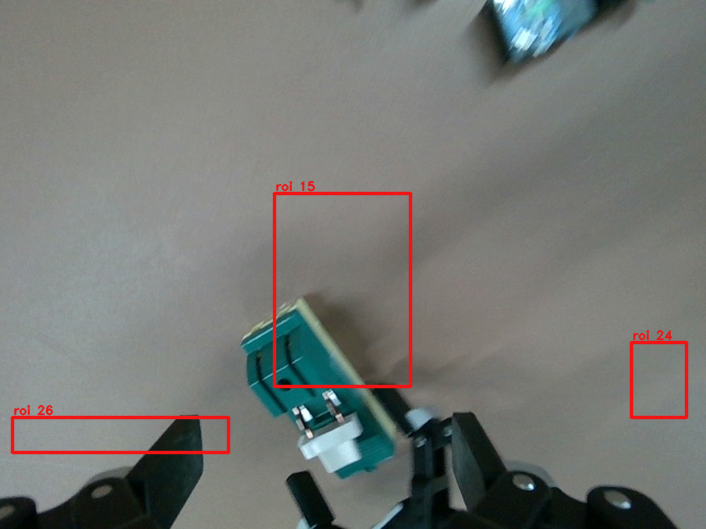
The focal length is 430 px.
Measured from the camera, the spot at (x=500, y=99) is 236mm away.
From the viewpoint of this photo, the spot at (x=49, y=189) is 267mm away.
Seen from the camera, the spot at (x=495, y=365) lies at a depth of 286mm.
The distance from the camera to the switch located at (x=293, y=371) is 243mm.
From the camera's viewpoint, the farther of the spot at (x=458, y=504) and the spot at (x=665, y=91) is the spot at (x=458, y=504).
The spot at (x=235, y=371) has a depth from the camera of 298mm.
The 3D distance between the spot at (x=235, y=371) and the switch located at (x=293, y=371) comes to 75mm.
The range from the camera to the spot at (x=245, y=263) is 274mm.
